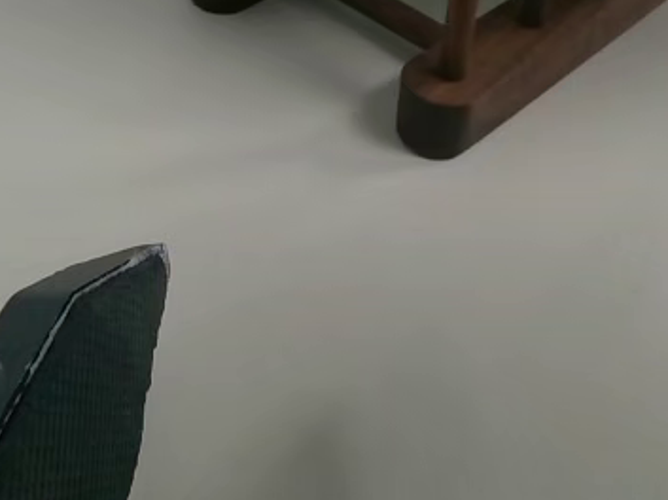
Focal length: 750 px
**Question:** How far into the scene is the surface at (576,125), counting from the camera? Answer in a sentence.
**Answer:** Looking through the camera, the surface at (576,125) is about 0.216 meters away.

**Question:** How far into the scene is the surface at (436,489), counting from the camera? Answer in a sentence.
**Answer:** Looking through the camera, the surface at (436,489) is about 0.141 meters away.

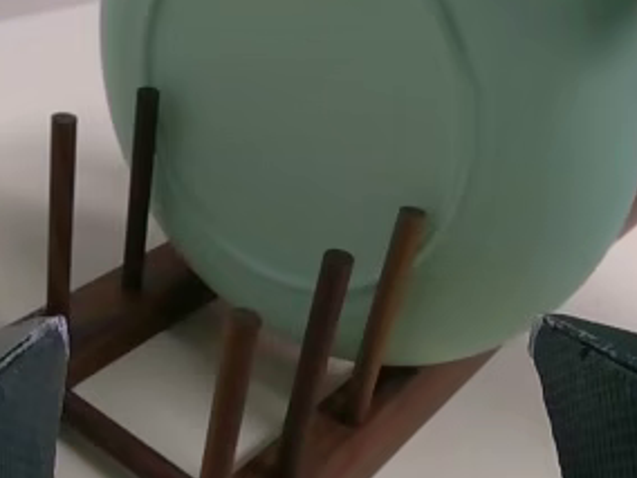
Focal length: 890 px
**Question:** How far into the scene is the surface at (362,158), counting from the camera? Answer in a sentence.
**Answer:** Looking through the camera, the surface at (362,158) is about 0.261 meters away.

**Question:** How far into the scene is the surface at (474,144), counting from the camera? Answer in a sentence.
**Answer:** Looking through the camera, the surface at (474,144) is about 0.242 meters away.

